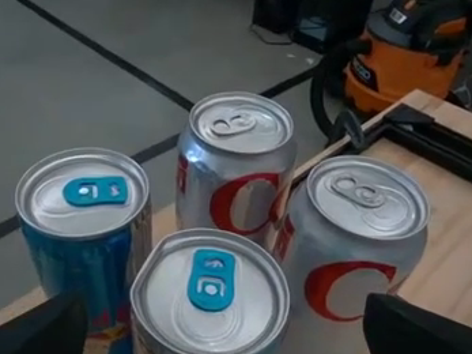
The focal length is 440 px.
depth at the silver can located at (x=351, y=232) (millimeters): 177
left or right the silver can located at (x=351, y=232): right
